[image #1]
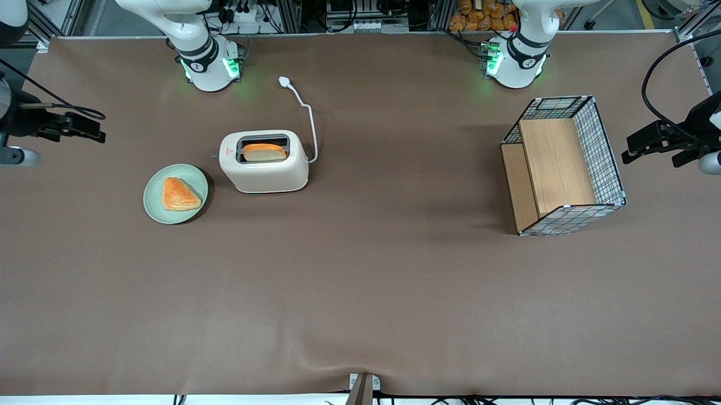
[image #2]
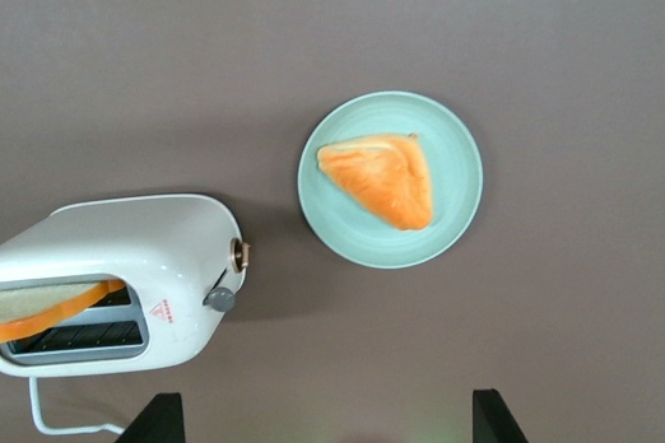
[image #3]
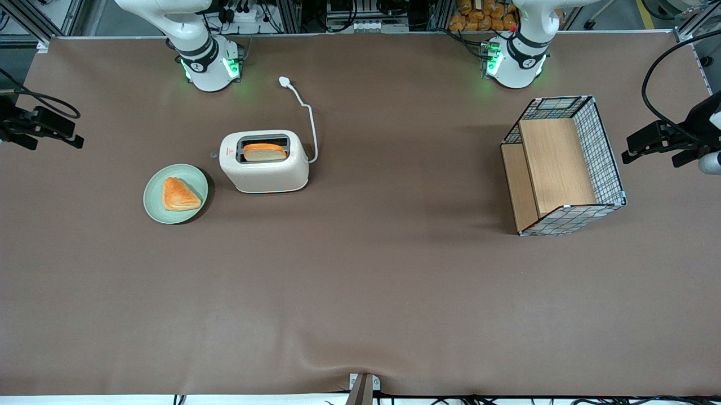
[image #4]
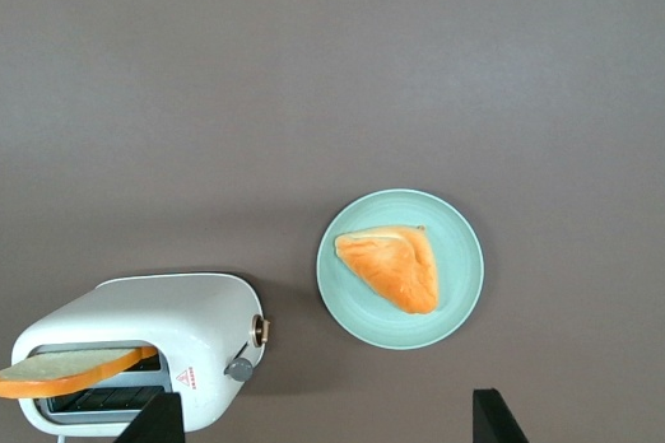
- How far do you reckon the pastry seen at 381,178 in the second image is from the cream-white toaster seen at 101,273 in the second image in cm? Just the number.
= 27.5
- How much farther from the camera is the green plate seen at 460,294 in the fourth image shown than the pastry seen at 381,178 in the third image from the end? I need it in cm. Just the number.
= 9.2
